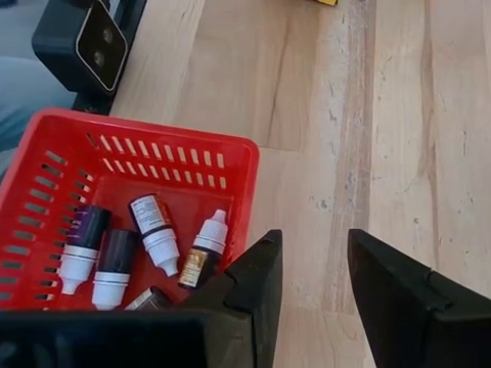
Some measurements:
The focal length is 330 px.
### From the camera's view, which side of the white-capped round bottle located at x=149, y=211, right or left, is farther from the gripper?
left

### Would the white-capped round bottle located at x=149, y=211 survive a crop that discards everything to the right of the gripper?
yes

